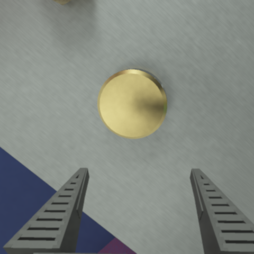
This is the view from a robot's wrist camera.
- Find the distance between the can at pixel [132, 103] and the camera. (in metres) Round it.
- Roughly 0.26 meters.
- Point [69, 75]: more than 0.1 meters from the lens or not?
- Yes.
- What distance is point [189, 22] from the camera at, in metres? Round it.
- Roughly 0.26 meters from the viewpoint.
